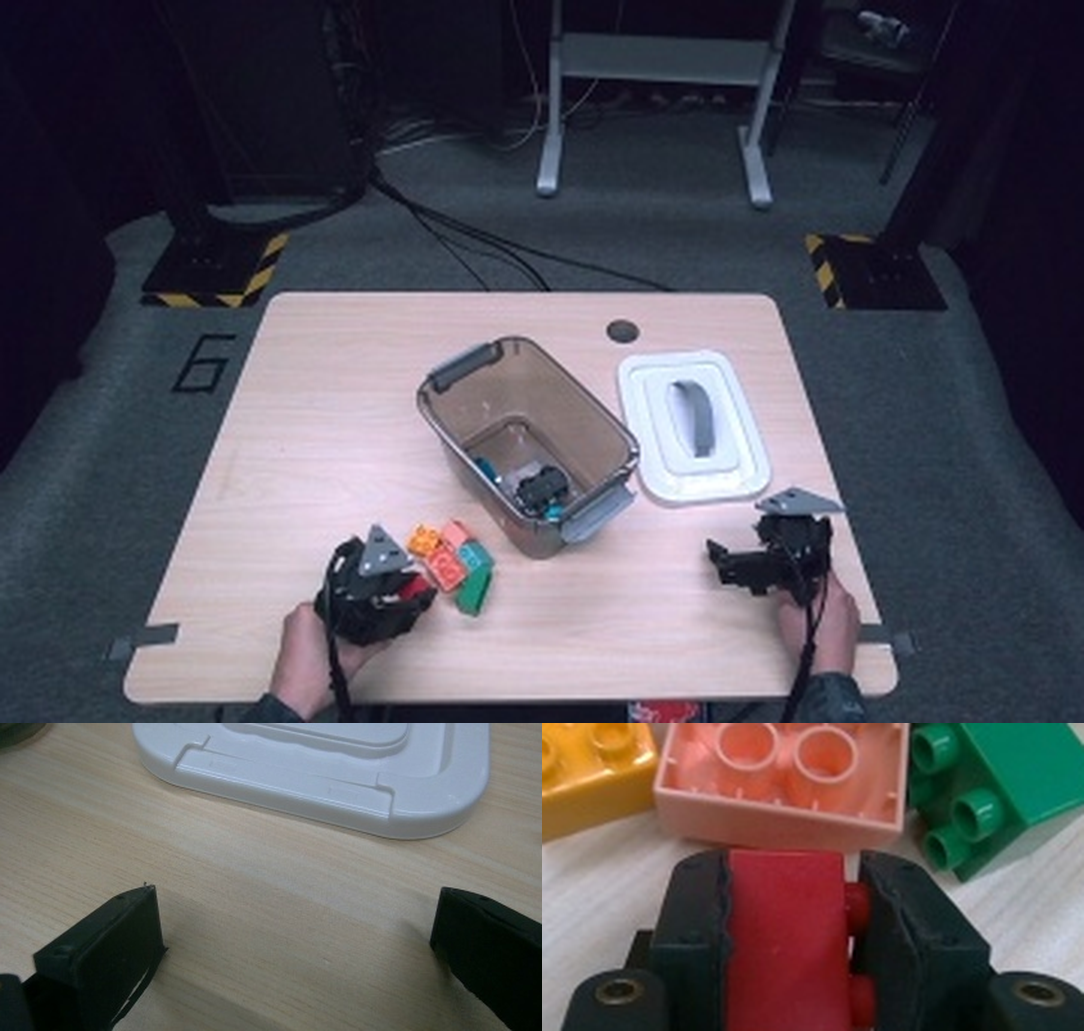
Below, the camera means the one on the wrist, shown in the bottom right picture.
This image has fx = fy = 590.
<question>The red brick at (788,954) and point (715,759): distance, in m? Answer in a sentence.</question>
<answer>The distance separating the red brick at (788,954) and point (715,759) is roughly 0.047 m.</answer>
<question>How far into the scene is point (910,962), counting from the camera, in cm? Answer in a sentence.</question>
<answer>The camera sees point (910,962) at a depth of 7.8 cm.</answer>
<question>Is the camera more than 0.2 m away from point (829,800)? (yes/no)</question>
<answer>no</answer>
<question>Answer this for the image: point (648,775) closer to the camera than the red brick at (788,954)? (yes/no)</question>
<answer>no</answer>
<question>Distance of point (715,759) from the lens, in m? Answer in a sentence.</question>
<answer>The camera sees point (715,759) at a depth of 0.118 m.</answer>
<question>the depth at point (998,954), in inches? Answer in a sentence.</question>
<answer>Point (998,954) is at a depth of 5.3 in.</answer>
